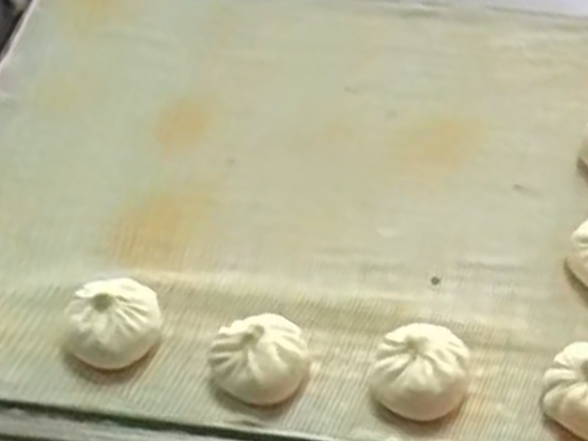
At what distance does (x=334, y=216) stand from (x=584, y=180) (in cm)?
17.6

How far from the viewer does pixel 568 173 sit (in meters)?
0.708

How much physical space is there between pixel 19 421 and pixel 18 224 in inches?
6.06

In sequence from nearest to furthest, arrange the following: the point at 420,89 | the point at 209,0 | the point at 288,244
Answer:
the point at 288,244, the point at 420,89, the point at 209,0

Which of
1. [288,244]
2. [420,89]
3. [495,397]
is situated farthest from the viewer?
[420,89]

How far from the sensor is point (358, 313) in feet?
2.116

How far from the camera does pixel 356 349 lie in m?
0.625

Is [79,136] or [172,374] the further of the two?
[79,136]

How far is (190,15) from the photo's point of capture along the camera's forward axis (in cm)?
83.4

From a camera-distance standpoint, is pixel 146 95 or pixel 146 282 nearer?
pixel 146 282

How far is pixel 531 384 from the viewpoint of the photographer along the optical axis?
1.965ft

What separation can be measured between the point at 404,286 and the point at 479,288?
0.158ft

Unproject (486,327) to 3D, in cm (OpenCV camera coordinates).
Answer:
(12.0, 6.7, 62.7)

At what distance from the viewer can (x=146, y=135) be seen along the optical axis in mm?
759

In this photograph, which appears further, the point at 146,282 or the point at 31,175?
the point at 31,175

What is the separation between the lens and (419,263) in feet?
2.183

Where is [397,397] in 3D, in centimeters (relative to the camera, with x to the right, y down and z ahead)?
(5.9, 10.2, 57.7)

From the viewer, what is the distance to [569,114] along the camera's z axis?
737 mm

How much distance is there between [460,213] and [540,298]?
8.9 cm

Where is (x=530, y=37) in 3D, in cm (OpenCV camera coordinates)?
(18.4, -14.3, 78.5)

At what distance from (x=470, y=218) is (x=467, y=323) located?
94 mm

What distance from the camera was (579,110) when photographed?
0.737m

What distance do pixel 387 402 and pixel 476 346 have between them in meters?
0.077
